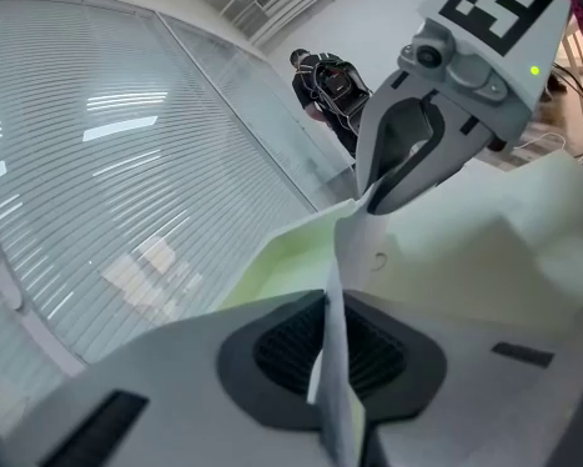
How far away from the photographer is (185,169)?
20.85 inches

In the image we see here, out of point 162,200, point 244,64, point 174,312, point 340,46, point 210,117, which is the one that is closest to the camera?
point 174,312

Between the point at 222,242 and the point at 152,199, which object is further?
the point at 222,242

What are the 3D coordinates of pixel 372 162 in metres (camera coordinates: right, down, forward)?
(0.059, -0.051, 0.123)

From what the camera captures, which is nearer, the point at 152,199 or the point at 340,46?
the point at 152,199

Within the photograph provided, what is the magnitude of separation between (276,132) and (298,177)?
36.0 centimetres

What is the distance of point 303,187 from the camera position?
106.6 cm

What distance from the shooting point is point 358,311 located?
8.4 centimetres

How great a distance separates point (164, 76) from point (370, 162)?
0.921 metres

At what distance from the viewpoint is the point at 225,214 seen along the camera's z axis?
592 millimetres

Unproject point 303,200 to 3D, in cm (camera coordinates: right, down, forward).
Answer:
(6.6, -17.9, 101.4)

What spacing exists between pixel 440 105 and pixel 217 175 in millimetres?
661

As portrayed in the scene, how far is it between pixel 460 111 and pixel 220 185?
65.1cm

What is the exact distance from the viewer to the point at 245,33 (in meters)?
1.738

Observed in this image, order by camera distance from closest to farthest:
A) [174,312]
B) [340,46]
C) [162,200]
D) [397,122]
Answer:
1. [397,122]
2. [174,312]
3. [162,200]
4. [340,46]

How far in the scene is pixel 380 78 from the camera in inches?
68.29

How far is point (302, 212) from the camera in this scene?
95.3cm

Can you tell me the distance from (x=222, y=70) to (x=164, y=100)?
0.696m

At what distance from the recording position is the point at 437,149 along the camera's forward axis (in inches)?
3.50

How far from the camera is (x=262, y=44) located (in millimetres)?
1887

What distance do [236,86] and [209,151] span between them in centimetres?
72.8

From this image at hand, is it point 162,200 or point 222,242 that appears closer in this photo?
point 162,200

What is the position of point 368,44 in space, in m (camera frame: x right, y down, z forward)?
(0.917, -2.419, 1.553)
